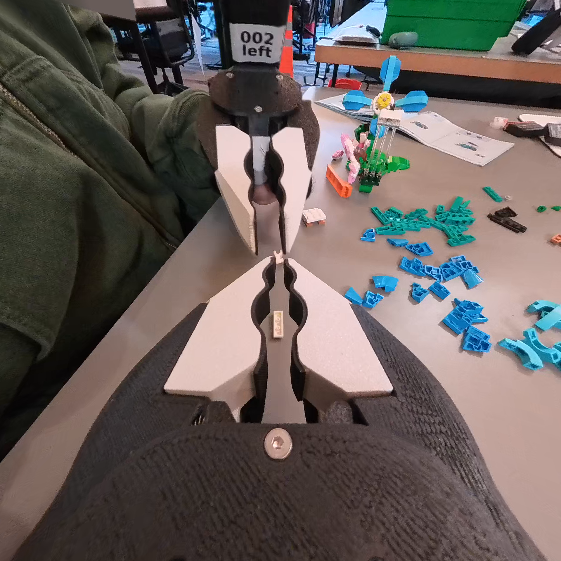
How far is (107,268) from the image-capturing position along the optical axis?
0.661ft

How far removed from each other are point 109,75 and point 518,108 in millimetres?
820

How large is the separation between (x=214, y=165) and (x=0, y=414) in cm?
21.4

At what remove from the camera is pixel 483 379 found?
0.574 feet

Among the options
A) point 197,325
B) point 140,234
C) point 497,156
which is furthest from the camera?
point 497,156

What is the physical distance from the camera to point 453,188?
1.108 ft

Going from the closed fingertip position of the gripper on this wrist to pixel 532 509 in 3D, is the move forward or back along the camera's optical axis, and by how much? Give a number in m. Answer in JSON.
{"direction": "back", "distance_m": 0.021}

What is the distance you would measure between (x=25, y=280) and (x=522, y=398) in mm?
331

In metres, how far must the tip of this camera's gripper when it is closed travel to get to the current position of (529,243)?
0.306

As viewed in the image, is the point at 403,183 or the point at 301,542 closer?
the point at 301,542

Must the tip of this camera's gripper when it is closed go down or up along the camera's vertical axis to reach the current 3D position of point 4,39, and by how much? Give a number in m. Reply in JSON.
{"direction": "up", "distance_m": 0.140}

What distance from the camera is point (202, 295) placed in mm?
218

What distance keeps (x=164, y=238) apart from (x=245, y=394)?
0.806 ft

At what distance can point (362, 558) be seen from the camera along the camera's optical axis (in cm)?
3.7

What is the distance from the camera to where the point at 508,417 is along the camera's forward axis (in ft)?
0.525

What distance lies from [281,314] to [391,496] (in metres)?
0.162

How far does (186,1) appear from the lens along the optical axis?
2319 millimetres

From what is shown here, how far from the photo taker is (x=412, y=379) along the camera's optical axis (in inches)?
2.63

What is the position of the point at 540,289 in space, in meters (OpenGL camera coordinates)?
(0.252, -0.008, -0.228)

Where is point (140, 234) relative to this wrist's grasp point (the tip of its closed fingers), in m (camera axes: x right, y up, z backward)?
(-0.133, 0.031, -0.072)

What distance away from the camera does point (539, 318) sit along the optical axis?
0.208 metres

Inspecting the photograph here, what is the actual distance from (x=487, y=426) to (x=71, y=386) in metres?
0.288

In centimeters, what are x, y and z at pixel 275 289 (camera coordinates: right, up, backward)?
(-0.4, -0.9, -22.3)

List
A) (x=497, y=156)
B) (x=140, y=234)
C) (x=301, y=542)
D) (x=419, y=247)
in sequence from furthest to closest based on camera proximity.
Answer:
(x=497, y=156) → (x=419, y=247) → (x=140, y=234) → (x=301, y=542)

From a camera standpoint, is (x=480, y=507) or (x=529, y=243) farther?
(x=529, y=243)

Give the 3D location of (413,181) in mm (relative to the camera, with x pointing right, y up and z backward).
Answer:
(196, 147, -348)

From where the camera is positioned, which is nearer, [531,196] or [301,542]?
[301,542]
